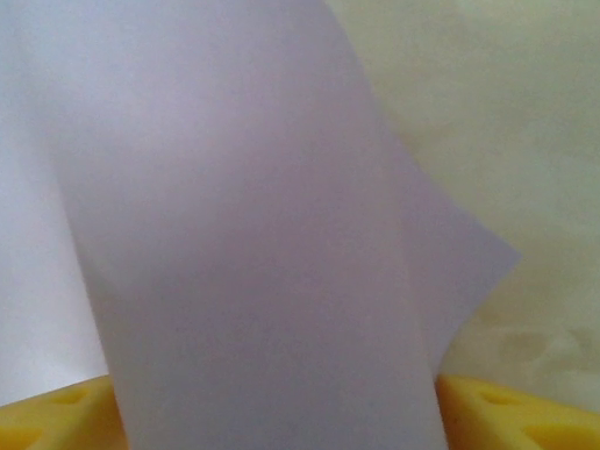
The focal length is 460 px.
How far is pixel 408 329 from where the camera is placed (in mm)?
90

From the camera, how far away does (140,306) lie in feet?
0.254

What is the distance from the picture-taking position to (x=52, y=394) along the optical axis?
0.080m

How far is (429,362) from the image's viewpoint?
9.9 centimetres

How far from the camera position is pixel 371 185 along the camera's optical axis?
0.088 m

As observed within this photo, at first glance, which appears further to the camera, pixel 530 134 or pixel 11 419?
pixel 530 134

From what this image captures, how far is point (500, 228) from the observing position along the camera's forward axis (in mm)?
94

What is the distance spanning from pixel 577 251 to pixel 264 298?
6.3 cm

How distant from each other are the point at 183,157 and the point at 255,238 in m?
0.019

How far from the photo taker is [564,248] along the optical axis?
9.3cm

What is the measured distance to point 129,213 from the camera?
3.04 inches

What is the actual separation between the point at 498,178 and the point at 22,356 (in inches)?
4.76

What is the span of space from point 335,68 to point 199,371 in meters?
0.062

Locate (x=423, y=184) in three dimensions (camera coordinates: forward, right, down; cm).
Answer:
(9.4, 2.5, -0.8)

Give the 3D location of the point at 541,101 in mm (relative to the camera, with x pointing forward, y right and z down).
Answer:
(89, 46, -24)

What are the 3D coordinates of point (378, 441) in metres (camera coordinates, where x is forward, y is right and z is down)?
(0.080, 0.014, 0.038)

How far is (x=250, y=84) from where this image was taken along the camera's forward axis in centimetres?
8.0

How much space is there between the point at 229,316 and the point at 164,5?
0.055 m

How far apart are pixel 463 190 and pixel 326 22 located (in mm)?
43
